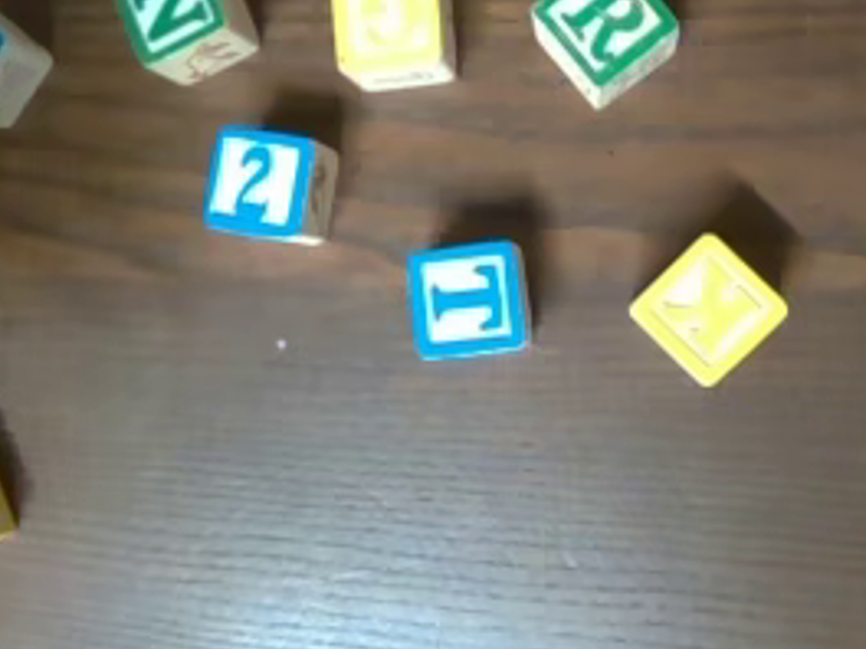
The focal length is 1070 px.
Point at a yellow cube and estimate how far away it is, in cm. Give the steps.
Location: (710, 309)
Opposite edges: (667, 352), (751, 268)
Size in the image = sqrt((751 - 667)^2 + (352 - 268)^2) = 119 px
Actual size: about 3.1 cm
Distance = focal length * actual size / size in the image = 1070 * 3.1 / 119 = 27.9 cm
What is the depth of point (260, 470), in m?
0.343
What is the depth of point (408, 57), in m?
0.301
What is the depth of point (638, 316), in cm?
28.7
